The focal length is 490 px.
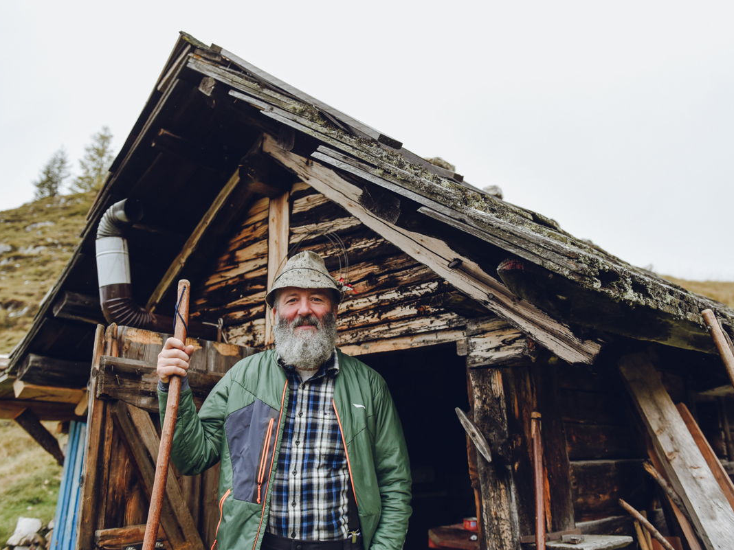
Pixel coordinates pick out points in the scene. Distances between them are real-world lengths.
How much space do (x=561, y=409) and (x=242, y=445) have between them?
2105 millimetres

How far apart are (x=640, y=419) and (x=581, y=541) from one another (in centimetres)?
97

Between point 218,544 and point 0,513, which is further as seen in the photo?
point 0,513

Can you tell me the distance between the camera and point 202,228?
5187mm

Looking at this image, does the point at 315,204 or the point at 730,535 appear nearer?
the point at 730,535

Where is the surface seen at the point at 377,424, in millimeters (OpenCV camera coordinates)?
(60, 871, 2869)

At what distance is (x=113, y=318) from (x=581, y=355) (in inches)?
165

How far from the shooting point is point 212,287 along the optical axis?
542 cm

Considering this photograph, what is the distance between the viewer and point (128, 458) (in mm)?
3343

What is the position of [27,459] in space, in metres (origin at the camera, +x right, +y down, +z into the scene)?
(-9.66, 5.24, 13.71)

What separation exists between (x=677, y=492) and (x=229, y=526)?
2.64 metres

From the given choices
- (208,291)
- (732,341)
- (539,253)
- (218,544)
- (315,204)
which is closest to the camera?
(539,253)

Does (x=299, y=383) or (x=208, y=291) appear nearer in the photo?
(x=299, y=383)

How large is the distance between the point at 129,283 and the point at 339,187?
248 cm

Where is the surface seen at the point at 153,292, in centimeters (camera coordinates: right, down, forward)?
(-255, 21, 579)

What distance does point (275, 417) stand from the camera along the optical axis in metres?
2.72

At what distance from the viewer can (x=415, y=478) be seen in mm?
7182

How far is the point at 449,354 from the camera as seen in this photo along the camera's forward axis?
19.2 feet

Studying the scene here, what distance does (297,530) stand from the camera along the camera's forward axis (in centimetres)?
254

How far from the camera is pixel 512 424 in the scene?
293 cm

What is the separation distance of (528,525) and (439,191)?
1.94 meters

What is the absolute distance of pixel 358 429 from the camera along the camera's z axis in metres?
2.75

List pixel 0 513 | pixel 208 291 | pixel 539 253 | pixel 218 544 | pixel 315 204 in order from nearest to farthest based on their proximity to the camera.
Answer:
pixel 539 253 < pixel 218 544 < pixel 315 204 < pixel 208 291 < pixel 0 513
